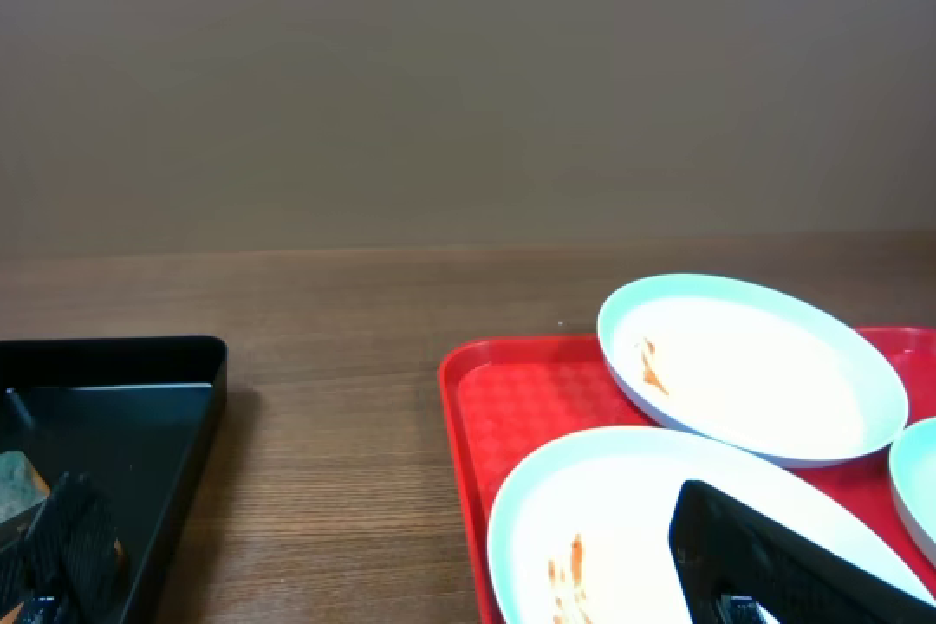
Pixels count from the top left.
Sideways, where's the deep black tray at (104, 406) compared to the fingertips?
It's 196 millimetres to the left.

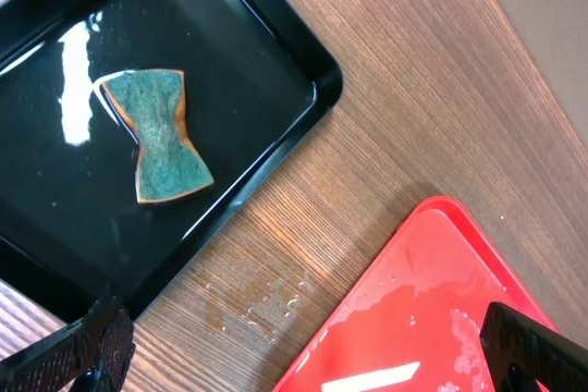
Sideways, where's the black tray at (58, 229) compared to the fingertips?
It's 177 millimetres to the left.

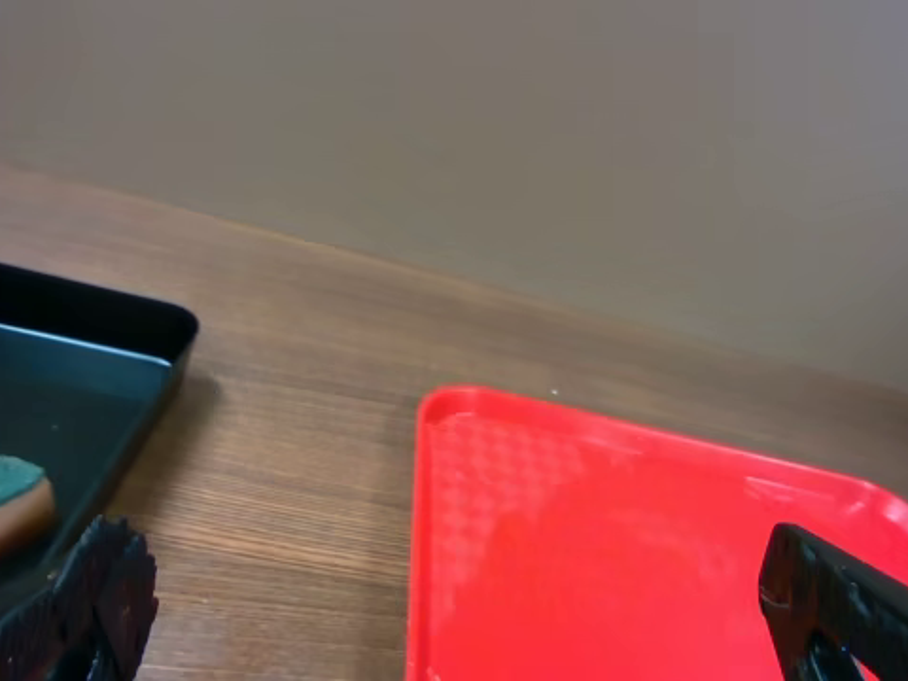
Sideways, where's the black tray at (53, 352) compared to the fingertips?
It's 233 millimetres to the left.

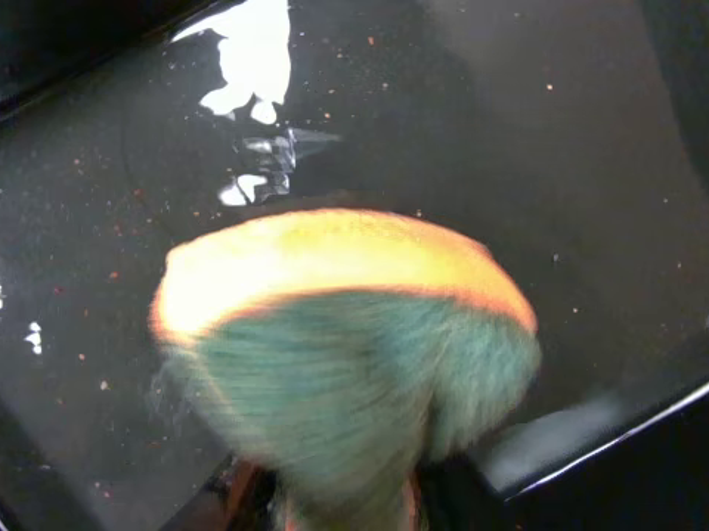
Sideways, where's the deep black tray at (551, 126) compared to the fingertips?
It's 59 millimetres to the right.

